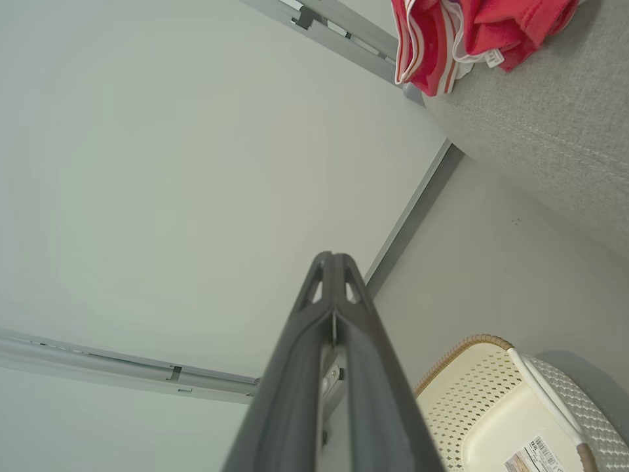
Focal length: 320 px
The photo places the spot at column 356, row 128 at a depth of 72.5 cm.
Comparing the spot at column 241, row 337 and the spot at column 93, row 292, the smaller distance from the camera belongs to the spot at column 93, row 292.
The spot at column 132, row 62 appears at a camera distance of 61.5 cm.
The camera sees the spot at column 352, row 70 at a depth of 66.8 cm.
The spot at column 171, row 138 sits 69.1 cm from the camera.
